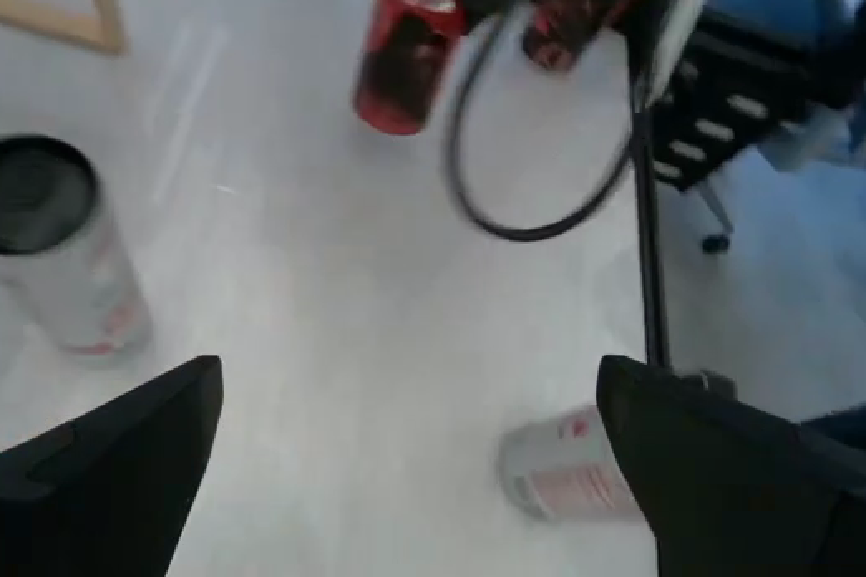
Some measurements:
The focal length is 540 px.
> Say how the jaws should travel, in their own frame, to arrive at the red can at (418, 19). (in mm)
Right by 28 mm, then up by 97 mm, then forward by 268 mm
